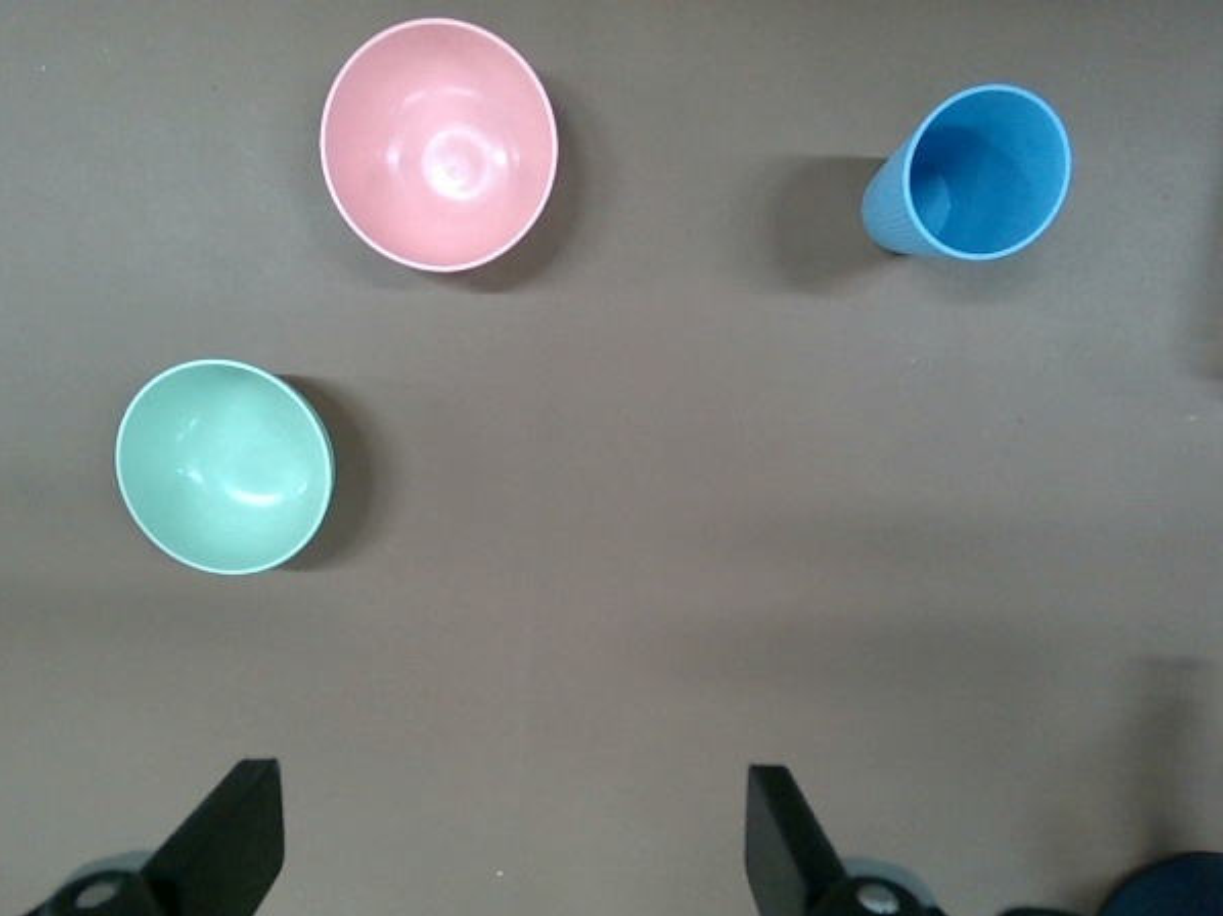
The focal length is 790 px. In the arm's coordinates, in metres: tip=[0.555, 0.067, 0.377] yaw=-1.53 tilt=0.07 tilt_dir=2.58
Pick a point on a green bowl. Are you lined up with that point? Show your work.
Green bowl: at (221, 448)
Going straight down, the gripper lands at: (573, 486)
Gap right in the image ≈ -0.236 m
Gap up in the image ≈ 0.029 m
Image right, in the arm's axes = (cos(yaw), sin(yaw)) = (cos(-1.53), sin(-1.53)) = (0.041, -0.999)
Image up, in the arm's axes = (-sin(yaw), cos(yaw)) = (0.999, 0.041)
Move = gap right × image right + gap up × image up = -0.236 × (0.041, -0.999) + 0.029 × (0.999, 0.041) = (0.019, 0.237) m
Target = tip + move = (0.555, 0.067) + (0.019, 0.237) = (0.574, 0.304) m
Length of the move = √(0.019² + 0.237²) = 0.238 m
Lined up (within 0.02 m)? 0.238 ≥ 0.02, so no
